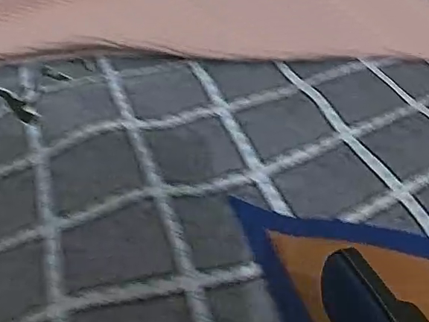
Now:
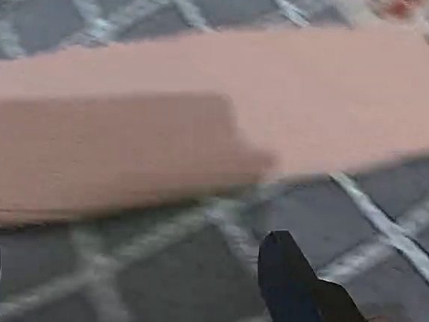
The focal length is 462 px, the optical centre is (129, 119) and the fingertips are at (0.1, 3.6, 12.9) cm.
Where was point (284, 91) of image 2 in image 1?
[390, 21]
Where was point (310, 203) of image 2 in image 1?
[416, 70]
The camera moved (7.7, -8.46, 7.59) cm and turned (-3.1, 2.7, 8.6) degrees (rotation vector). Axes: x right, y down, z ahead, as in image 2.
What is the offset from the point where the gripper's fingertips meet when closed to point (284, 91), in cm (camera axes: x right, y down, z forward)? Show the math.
Same point in image 1: (390, 21)
Lens distortion: too large to triangulate
Estimated depth ≈ 17.3 cm
Right of the camera ≈ 6.0 cm
Down from the camera ≈ -1.1 cm
Offset = (right, down, depth) - fingertips = (6.0, -1.1, 17.3) - (0.1, 3.6, 12.9) = (5.9, -4.7, 4.4) cm
Would closing now pinch that exact spot? no
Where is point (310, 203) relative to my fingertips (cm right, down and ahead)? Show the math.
Same point in image 1: (416, 70)
Lens distortion: too large to triangulate
Estimated depth ≈ 13.7 cm
Right of the camera ≈ 5.8 cm
Down from the camera ≈ 2.7 cm
Offset = (right, down, depth) - fingertips = (5.8, 2.7, 13.7) - (0.1, 3.6, 12.9) = (5.7, -0.9, 0.8) cm
Would closing now pinch that exact spot? no
